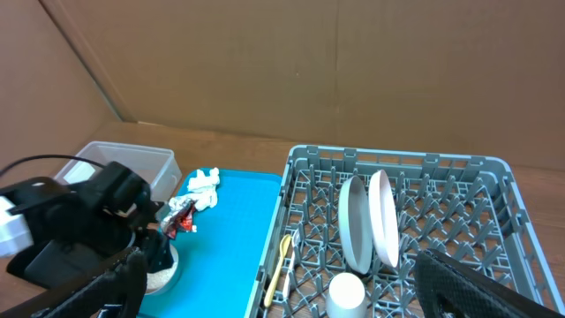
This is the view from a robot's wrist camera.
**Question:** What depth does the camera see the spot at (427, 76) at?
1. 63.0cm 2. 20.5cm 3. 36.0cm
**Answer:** 1

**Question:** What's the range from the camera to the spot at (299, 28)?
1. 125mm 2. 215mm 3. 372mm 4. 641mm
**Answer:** 4

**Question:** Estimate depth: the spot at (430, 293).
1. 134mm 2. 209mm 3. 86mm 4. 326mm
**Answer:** 3

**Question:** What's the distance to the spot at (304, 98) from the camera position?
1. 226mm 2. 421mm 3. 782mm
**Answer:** 3

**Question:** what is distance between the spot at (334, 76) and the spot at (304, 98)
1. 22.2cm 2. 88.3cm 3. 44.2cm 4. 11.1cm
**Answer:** 4

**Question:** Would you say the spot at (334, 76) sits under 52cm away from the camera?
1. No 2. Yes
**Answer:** 1

